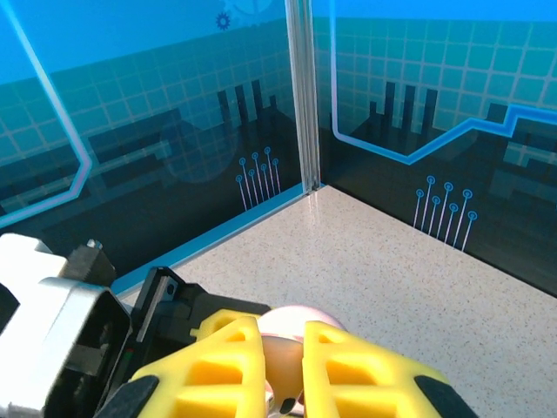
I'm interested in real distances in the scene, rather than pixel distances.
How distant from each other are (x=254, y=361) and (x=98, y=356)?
0.292ft

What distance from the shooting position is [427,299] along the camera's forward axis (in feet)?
1.935

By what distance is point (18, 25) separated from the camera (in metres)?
0.480

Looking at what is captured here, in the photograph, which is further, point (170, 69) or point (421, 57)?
point (170, 69)

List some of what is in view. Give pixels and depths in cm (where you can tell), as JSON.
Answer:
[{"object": "aluminium corner post", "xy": [300, 96], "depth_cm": 81.9}, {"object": "earbud", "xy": [283, 366], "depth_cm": 8.9}, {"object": "case lid", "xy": [300, 317]}]

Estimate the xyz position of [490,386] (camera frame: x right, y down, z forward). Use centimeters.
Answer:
(28.9, 23.8, 46.2)

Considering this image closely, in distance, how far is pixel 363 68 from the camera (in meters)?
0.684

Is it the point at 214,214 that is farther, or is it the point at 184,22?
the point at 214,214

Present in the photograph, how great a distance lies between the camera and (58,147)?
569mm

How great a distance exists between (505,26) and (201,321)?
0.558 meters

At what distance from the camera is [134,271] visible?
750 mm

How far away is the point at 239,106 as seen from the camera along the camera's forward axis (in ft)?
2.461

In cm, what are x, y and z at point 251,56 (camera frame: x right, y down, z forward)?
(-5.9, -33.1, 71.8)

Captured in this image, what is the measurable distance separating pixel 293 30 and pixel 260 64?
10.3 cm

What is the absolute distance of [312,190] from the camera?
962 millimetres

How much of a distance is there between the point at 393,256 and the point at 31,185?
0.669 metres

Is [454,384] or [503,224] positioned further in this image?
[503,224]

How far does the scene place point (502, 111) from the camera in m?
0.515
